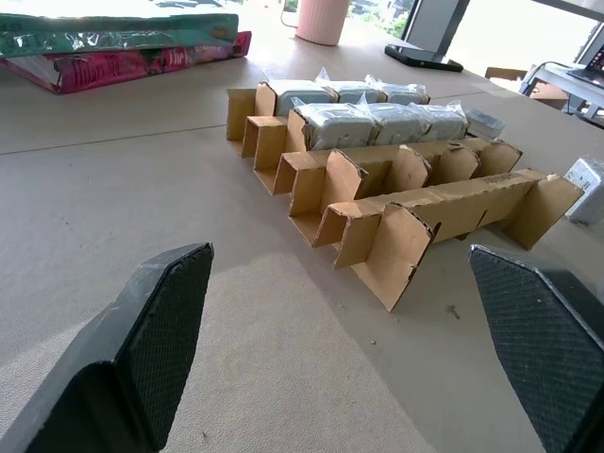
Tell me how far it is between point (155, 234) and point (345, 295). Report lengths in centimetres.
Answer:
10.7 centimeters.
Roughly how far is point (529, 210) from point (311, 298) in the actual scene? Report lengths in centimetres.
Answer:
19.1 centimeters.
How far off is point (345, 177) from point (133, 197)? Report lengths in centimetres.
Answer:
12.5 centimeters.
